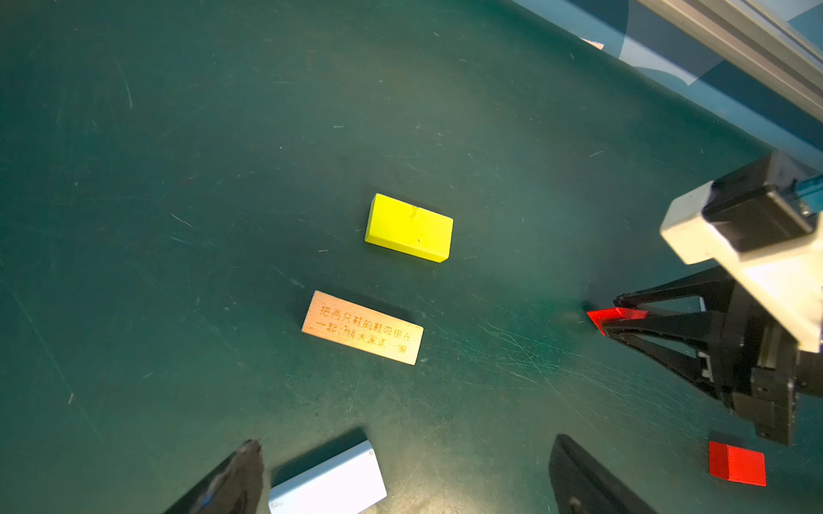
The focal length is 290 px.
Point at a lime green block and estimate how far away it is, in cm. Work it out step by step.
Location: (407, 229)
Endpoints: (369, 217), (450, 240)
Span in the image = √((450 − 369)² + (240 − 217)²) = 84 px
Actual span ≈ 5.8 cm
Distance from the camera = focal length × actual span / span in the image = 290 × 5.8 / 84 = 20.0 cm
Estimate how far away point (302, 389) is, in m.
0.17
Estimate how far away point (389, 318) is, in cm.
18.4
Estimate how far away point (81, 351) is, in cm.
14.6
